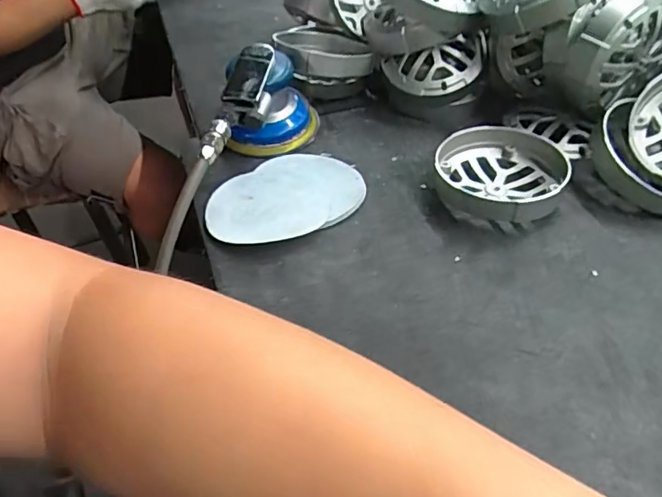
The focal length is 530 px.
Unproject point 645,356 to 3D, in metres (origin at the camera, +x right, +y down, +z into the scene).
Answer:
(0.229, 0.078, 0.387)

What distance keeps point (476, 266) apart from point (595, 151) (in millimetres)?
175

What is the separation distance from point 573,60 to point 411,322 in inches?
11.82

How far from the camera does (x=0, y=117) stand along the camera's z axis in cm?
84.4

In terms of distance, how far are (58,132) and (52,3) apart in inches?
7.42

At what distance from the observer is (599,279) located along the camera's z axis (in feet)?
1.45

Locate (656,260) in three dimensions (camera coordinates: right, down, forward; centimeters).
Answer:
(27.9, 1.1, 45.6)

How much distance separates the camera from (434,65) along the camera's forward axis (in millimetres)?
594

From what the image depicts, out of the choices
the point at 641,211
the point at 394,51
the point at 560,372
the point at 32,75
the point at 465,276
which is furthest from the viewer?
the point at 32,75

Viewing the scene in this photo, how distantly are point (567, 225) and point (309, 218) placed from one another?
23.8cm

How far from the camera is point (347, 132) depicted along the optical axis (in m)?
0.61

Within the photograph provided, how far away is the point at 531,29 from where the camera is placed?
1.727ft

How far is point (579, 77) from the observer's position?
0.50m

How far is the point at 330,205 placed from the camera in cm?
50.9

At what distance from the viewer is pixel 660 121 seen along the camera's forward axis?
0.52 m

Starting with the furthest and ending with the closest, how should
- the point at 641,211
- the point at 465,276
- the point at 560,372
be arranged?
the point at 641,211, the point at 465,276, the point at 560,372

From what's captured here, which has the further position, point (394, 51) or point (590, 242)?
point (394, 51)

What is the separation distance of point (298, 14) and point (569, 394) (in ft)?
1.87

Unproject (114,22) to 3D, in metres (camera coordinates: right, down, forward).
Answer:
(-0.411, -0.427, 1.008)

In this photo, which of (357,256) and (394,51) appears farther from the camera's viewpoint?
(394,51)

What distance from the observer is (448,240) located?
1.591 feet

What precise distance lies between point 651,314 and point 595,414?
110mm
